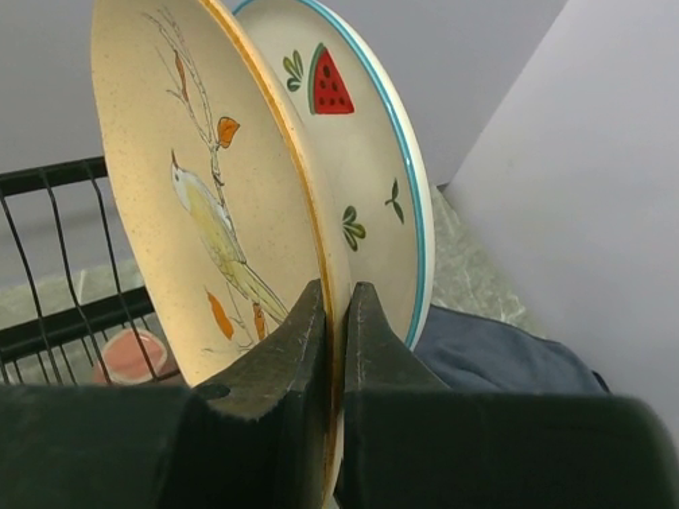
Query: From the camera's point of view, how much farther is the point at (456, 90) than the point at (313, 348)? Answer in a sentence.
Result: That's about 50.6 centimeters.
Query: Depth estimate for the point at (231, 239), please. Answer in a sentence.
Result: It's about 20.5 centimeters away.
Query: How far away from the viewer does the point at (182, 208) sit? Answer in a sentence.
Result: The camera is 23.6 centimeters from the point at (182, 208).
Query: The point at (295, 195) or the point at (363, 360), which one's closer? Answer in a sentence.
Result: I'd say the point at (363, 360).
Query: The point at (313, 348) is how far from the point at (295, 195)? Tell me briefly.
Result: Close to 6.6 centimeters.
